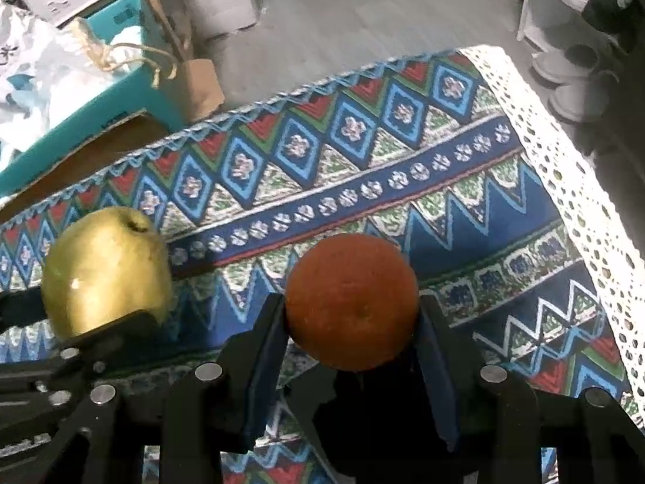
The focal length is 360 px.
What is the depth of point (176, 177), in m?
0.222
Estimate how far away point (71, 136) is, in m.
0.341
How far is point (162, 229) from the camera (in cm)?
21.5
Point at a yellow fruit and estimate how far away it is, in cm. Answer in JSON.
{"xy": [106, 270], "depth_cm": 12.8}
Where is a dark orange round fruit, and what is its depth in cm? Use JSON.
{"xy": [351, 296], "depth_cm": 10.1}
